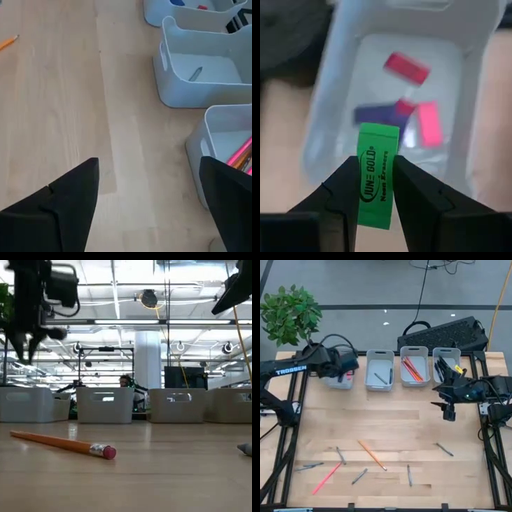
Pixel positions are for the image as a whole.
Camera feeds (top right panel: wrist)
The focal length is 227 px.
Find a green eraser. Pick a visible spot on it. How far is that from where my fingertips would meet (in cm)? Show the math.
Where the fingertips would meet: pixel (376, 167), depth ~ 11.0 cm
Green eraser: pixel (377, 168), depth ~ 10.8 cm
Ahead = object depth - fingertip depth = 10.8 - 11.0 = -0.2 cm
Right of the fingertips ~ 0.1 cm
Down from the fingertips ~ 0.0 cm
Straight-line distance = sqrt(ahead**2 + right**2 + down**2) = sqrt((-0.2)**2 + 0.1**2 + 0.0**2) = 0.2 cm
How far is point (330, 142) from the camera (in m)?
0.256
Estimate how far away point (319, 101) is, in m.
0.204
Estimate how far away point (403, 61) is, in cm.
26.1
